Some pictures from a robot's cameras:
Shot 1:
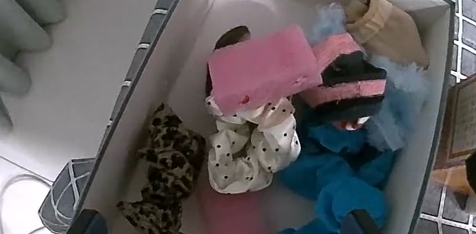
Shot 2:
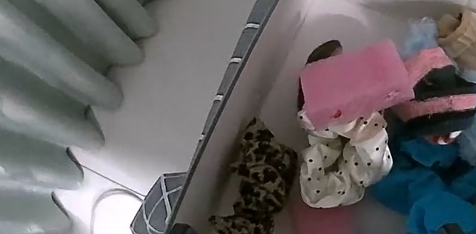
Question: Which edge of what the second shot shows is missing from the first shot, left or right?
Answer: Left.

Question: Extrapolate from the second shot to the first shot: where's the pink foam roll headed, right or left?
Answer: Left.

